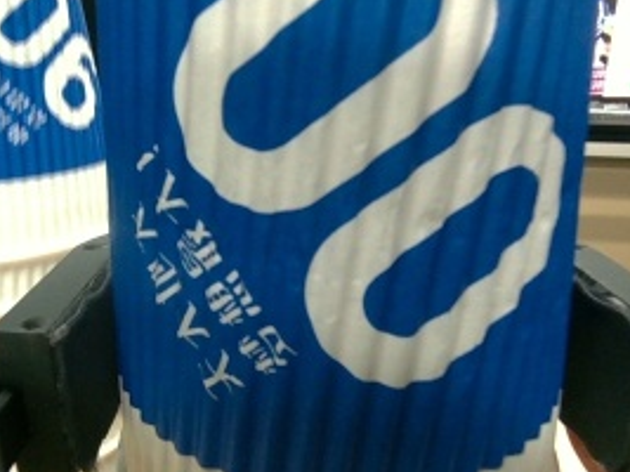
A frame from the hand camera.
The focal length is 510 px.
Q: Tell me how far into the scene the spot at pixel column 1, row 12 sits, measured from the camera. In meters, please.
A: 0.130 m
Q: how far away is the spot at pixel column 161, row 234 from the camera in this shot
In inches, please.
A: 2.1 in
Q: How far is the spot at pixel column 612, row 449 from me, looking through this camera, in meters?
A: 0.073 m
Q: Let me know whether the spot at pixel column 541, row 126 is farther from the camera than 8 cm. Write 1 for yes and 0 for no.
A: 0
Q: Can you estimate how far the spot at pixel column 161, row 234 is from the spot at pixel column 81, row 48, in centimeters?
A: 12.5 cm
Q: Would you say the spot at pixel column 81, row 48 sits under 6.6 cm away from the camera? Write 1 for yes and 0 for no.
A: 0
